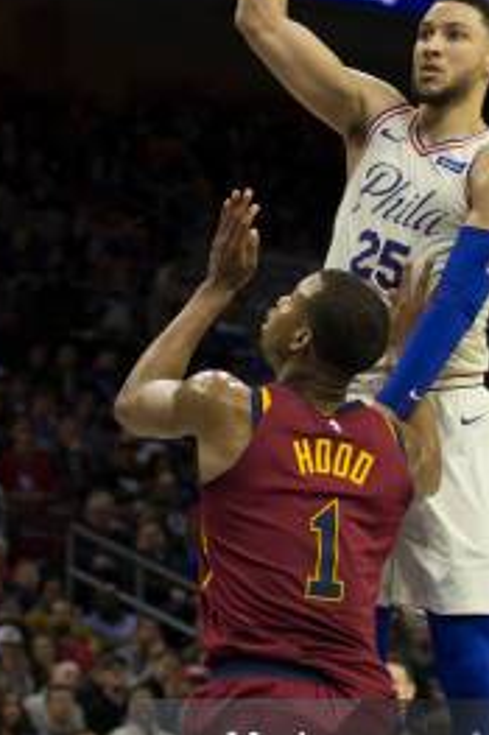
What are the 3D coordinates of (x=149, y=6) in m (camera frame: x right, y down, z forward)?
(-1.04, -3.93, 33.61)

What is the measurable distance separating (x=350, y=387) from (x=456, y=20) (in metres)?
1.06

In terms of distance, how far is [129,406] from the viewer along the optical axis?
773 cm

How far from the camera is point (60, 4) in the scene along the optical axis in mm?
33206

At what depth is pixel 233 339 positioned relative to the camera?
88.9ft

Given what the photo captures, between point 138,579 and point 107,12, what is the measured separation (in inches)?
508

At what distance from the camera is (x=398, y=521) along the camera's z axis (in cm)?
794

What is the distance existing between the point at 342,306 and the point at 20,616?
40.6 ft

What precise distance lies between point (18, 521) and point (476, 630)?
14.3m

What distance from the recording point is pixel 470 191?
8102mm

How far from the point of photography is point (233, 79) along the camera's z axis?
34858 mm

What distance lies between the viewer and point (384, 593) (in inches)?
330

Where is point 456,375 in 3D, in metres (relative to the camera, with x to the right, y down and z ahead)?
(0.57, 0.02, 8.28)

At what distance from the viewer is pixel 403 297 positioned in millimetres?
8193

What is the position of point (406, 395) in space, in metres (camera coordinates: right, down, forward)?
(0.42, 0.07, 7.96)

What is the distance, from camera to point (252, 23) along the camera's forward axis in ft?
27.2

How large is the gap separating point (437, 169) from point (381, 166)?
0.17 m
